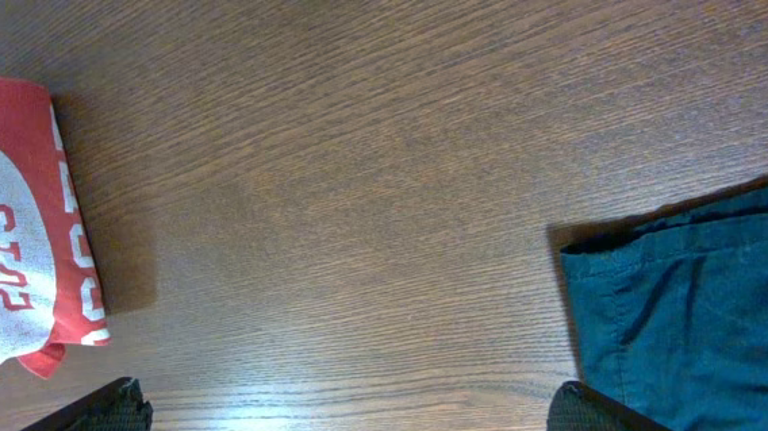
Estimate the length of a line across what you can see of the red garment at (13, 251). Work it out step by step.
True size ≈ 17.7 cm
Endpoints: (13, 80), (13, 356)
Size in the image = 356 - 80 = 276 px
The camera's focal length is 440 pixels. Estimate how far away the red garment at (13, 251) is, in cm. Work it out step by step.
Distance = focal length * true size / size in the image = 440 * 17.7 / 276 = 28.2 cm
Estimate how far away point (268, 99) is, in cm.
24.1
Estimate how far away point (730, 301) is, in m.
0.193
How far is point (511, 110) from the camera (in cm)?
20.6
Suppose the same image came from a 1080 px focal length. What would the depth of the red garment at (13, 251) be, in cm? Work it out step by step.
Distance = focal length * true size / size in the image = 1080 * 17.7 / 276 = 69.3 cm
